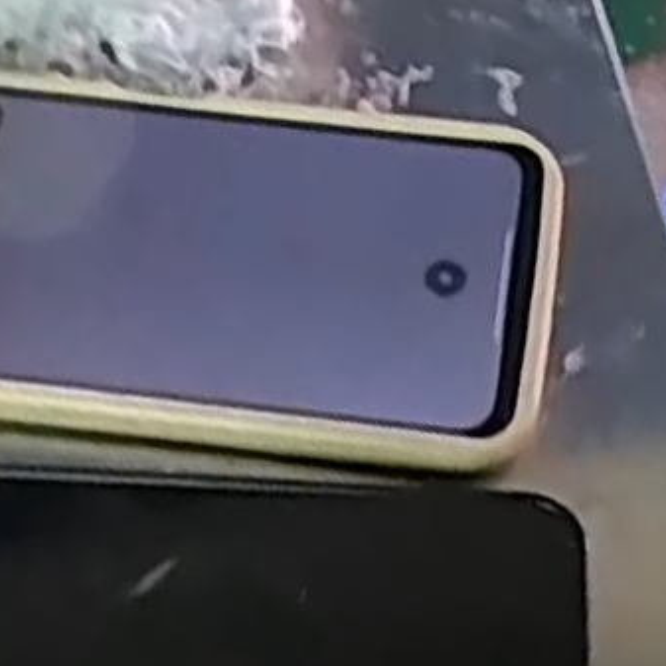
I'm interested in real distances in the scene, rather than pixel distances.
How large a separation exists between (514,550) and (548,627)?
0.016 meters

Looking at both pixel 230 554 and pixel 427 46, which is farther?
pixel 427 46

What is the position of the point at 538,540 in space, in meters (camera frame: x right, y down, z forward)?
(0.040, 0.040, 0.303)

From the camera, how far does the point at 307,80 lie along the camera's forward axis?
372mm

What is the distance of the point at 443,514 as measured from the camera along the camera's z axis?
0.999 ft

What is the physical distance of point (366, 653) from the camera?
29.7cm

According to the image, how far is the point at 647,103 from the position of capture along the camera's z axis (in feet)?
4.107

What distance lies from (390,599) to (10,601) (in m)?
0.073

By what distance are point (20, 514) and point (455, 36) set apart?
15.3cm

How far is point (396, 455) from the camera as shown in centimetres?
31.7

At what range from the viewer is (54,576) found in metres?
0.309

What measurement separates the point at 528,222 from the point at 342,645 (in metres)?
0.099

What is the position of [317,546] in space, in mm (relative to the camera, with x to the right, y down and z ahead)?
(-3, 41, 304)

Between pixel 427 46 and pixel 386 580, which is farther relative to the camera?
pixel 427 46

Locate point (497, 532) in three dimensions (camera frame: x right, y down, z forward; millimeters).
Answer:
(32, 39, 303)

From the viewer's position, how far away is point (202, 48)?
0.371 m

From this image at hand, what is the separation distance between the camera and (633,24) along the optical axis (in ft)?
4.191

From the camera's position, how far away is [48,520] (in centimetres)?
31.4

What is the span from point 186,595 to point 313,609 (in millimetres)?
24

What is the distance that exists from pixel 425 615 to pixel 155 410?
7.0 centimetres
